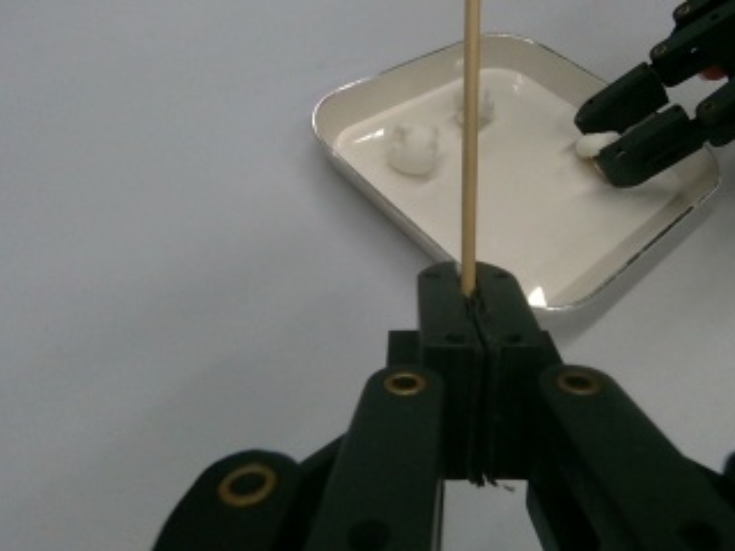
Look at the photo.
The image puts the spot at (155, 159) at a depth of 23 centimeters.
From the viewpoint of this photo, the spot at (70, 492) is 15 centimeters away.
Between the spot at (380, 138) and the spot at (214, 255), the one more in the foreground is the spot at (214, 255).
From the viewpoint of this photo, the spot at (726, 212) is 22 centimeters away.
The spot at (5, 28) has a depth from the camera of 29 centimeters.
Looking through the camera, the spot at (338, 92) is about 24 centimeters away.
